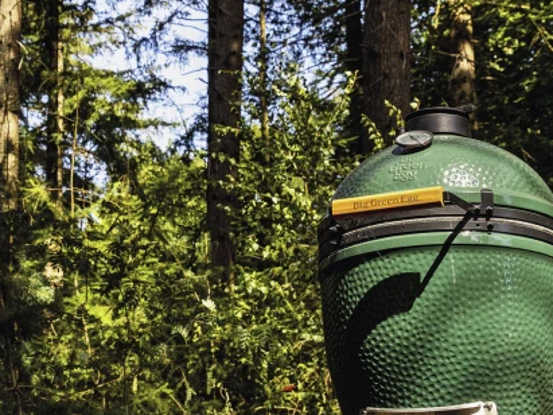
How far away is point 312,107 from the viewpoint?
811 cm

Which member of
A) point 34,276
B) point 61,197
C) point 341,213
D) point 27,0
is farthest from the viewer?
point 27,0

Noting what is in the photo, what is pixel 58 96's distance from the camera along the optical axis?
47.6 ft

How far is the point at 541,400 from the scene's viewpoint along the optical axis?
4581mm

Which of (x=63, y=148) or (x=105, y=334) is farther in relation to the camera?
(x=63, y=148)

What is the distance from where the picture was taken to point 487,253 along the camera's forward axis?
4437 millimetres

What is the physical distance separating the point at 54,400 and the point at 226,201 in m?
4.43

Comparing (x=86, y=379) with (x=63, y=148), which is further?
(x=63, y=148)

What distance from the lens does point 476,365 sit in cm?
442

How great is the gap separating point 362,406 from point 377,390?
0.12m

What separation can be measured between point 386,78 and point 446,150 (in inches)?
142

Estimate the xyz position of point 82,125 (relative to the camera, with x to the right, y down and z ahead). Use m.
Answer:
(-1.51, -0.63, 9.30)

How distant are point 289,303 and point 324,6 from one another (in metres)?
10.5

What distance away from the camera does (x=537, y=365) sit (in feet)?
14.9

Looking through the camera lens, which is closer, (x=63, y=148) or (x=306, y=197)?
(x=306, y=197)

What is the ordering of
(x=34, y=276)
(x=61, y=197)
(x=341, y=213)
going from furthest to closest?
(x=61, y=197), (x=34, y=276), (x=341, y=213)

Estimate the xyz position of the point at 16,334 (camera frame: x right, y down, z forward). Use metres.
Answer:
(-1.51, 0.74, 6.89)

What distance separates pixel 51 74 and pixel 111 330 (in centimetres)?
538

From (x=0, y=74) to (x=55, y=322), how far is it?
13.0ft

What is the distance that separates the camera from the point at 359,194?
15.2 feet

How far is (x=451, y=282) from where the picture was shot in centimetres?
443

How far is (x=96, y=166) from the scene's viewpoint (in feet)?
34.9

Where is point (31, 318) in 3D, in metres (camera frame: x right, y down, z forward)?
(-1.42, 0.64, 6.87)
